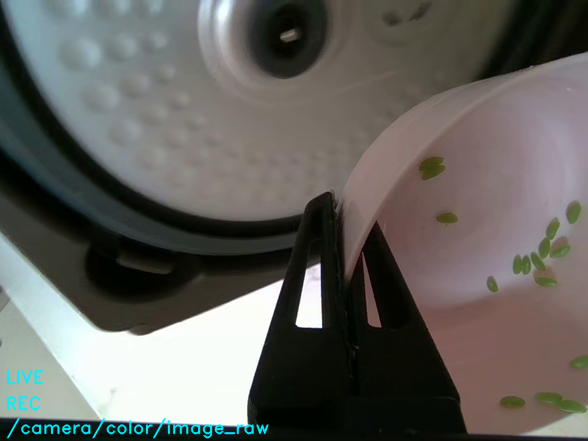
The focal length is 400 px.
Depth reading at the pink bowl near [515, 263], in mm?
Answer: 182
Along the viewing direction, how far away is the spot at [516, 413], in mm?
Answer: 162
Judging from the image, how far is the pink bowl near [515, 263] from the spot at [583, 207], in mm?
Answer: 36
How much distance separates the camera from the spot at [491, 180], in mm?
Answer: 163
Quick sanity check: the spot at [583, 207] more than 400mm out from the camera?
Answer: no
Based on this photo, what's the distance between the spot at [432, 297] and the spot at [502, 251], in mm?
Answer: 38
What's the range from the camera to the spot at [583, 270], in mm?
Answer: 169
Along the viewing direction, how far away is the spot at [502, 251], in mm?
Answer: 180
